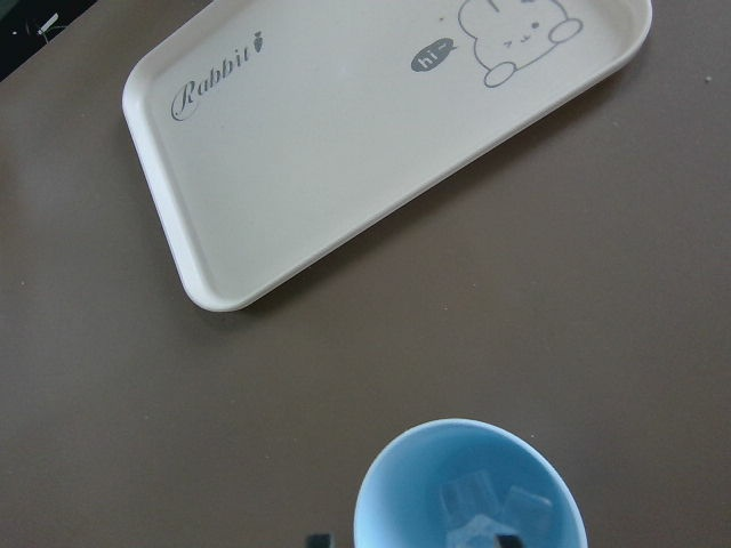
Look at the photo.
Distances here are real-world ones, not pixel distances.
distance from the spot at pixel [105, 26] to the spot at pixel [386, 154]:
29.8 cm
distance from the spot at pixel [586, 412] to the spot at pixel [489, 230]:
10.2 cm
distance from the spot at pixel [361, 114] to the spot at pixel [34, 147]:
29.4 cm
